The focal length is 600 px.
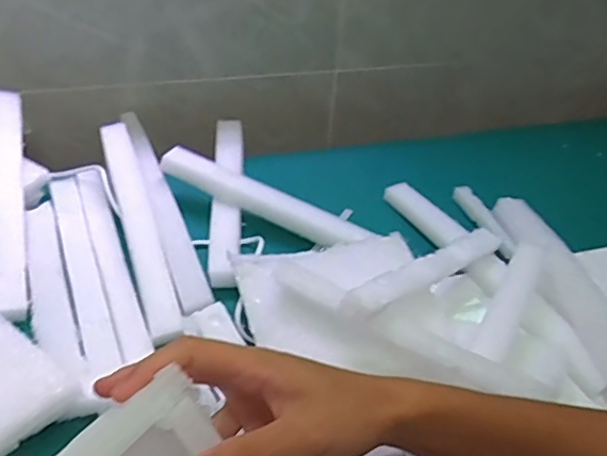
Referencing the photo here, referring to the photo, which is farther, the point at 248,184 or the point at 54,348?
the point at 248,184

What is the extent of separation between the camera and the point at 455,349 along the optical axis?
47.4 centimetres

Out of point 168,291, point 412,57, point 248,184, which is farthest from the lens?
point 412,57

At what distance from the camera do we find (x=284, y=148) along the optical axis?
1.006 m

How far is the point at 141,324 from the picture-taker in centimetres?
56.0

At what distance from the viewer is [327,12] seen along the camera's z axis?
0.875 m

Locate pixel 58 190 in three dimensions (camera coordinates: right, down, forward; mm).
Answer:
(-286, -44, 702)

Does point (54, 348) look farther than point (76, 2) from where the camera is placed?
No

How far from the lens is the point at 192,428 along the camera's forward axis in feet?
0.961

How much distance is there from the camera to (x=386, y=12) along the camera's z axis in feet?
2.962

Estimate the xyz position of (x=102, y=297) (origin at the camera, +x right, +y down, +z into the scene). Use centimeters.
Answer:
(-19.5, 6.8, 58.4)

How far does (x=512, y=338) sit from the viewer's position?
0.561 meters

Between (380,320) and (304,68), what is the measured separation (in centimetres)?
54.0

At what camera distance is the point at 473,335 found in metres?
0.548

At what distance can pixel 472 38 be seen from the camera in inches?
43.52

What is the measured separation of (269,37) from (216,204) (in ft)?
1.005

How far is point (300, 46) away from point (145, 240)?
41.6cm

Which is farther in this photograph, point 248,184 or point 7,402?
point 248,184

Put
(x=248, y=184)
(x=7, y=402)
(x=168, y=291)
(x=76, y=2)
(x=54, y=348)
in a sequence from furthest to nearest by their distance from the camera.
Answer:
(x=76, y=2)
(x=248, y=184)
(x=168, y=291)
(x=54, y=348)
(x=7, y=402)

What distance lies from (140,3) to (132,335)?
1.637 feet

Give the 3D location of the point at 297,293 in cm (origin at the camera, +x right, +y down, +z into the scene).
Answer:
(-0.5, 5.7, 52.2)

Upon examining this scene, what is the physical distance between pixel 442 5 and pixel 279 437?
0.925m

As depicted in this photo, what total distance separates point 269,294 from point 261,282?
0.018m
